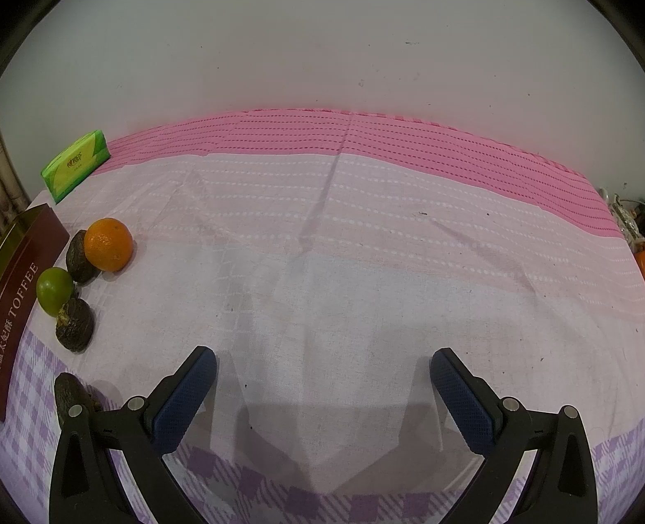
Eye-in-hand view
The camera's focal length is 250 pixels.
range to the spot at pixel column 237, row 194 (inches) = 8
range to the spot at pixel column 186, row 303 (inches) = 5
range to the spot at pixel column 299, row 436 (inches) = 3
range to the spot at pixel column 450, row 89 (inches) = 10
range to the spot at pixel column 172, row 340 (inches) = 4
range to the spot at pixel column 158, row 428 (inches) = 2
